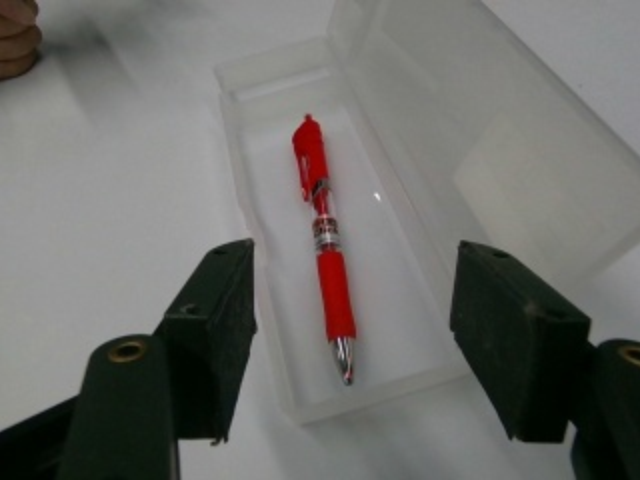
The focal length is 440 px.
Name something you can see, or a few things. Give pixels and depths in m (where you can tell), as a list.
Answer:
- open clear case (449, 151)
- red pen (323, 241): 0.188 m

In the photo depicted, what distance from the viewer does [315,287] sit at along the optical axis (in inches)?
7.45

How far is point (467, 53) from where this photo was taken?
0.159m

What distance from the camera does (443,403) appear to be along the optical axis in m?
0.156

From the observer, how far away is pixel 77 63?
32.7cm

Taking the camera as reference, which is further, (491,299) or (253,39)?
(253,39)

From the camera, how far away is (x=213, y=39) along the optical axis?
1.048ft

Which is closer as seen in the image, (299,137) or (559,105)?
(559,105)

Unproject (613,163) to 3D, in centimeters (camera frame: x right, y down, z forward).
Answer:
(7.1, -1.9, 10.6)

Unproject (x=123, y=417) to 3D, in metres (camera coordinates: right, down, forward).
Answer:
(-0.025, 0.022, 0.053)

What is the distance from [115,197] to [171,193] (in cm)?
3.3

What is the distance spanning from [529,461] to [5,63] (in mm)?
408

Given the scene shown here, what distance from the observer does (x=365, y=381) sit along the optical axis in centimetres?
16.4

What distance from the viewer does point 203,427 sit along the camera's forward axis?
0.075 m

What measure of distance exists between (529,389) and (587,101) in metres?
0.214

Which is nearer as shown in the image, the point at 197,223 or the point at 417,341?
the point at 417,341

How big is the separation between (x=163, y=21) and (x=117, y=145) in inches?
5.65

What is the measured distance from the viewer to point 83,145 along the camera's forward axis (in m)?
0.269
